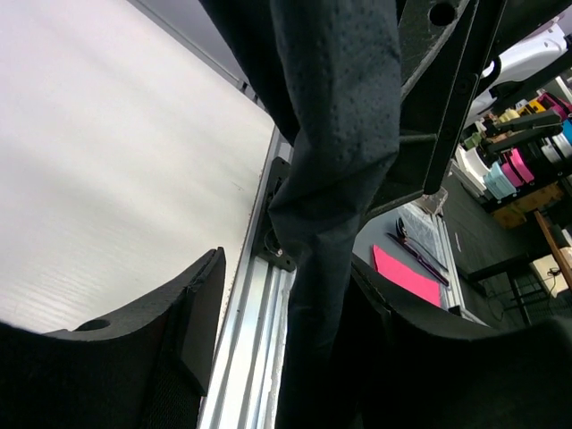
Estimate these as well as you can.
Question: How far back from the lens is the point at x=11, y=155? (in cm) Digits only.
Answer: 31.8

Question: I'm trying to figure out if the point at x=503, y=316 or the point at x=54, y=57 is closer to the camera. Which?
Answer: point at x=54, y=57

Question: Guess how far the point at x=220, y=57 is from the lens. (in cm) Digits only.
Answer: 65.5

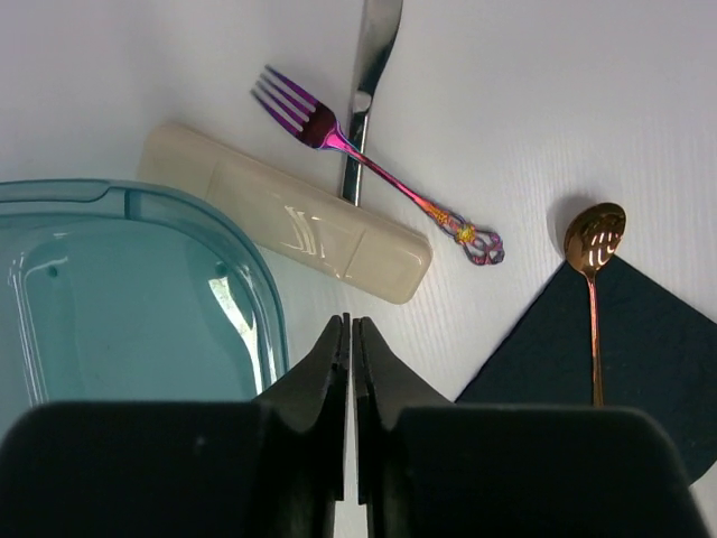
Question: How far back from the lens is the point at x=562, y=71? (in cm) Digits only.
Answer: 27.4

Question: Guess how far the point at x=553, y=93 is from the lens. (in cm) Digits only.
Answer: 27.7

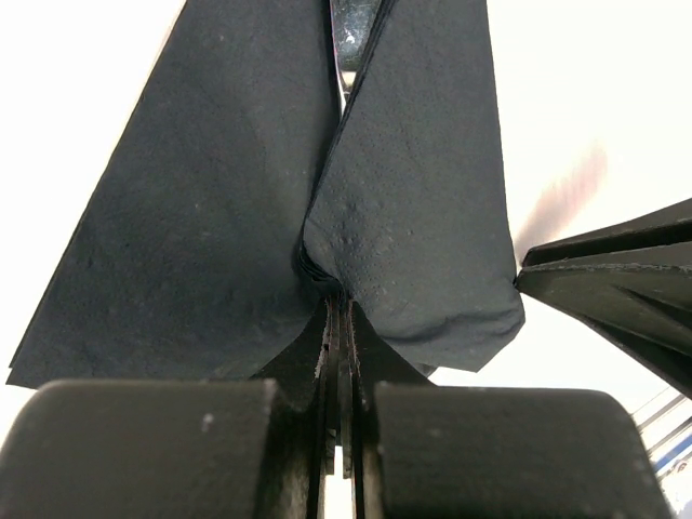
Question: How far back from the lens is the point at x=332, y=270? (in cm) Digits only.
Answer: 14.8

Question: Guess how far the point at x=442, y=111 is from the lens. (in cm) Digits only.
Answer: 14.6

